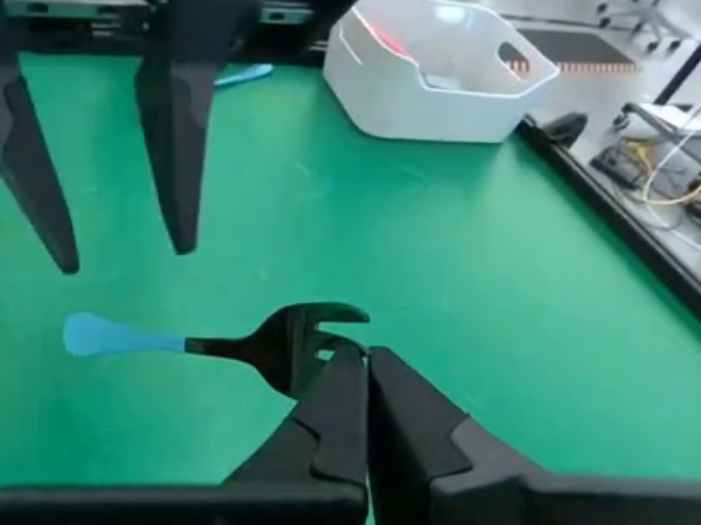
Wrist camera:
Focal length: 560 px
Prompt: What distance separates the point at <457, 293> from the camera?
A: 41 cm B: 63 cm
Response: A

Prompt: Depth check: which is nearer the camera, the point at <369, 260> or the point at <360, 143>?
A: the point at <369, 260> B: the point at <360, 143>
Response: A

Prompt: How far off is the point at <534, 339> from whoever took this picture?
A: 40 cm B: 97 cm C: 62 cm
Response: A

